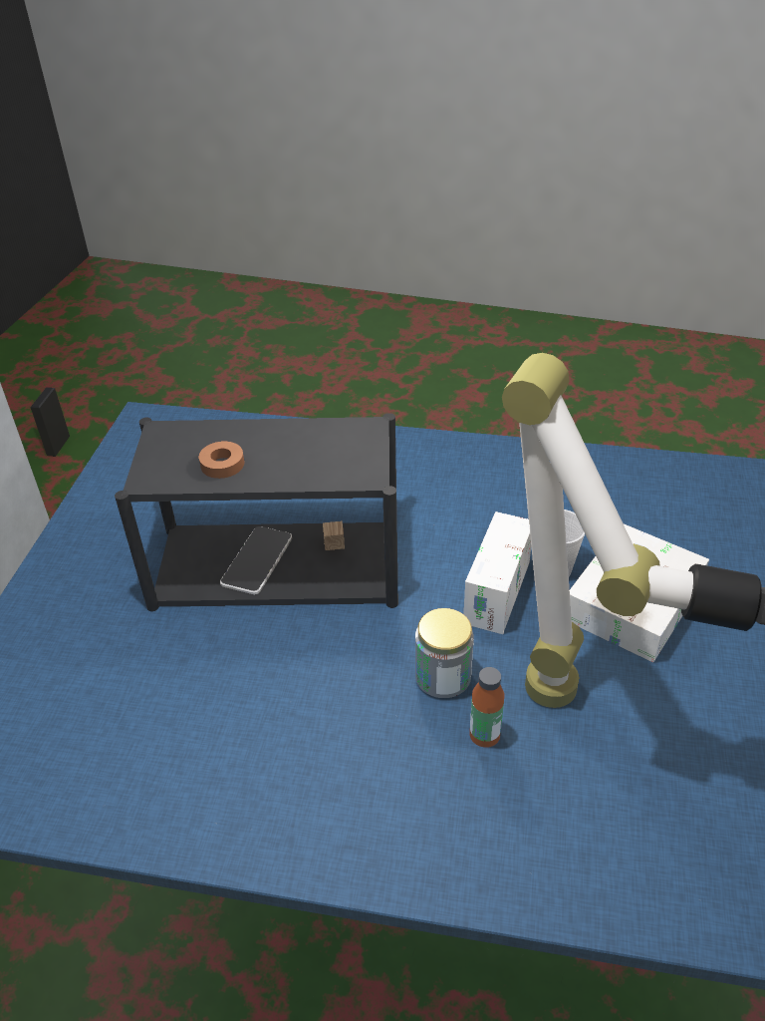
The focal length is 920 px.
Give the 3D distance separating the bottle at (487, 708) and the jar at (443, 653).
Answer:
approx 0.1 m
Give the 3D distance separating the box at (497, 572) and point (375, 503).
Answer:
approx 0.4 m
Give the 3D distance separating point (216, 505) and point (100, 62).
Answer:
approx 2.8 m
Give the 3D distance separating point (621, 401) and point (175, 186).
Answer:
approx 2.1 m
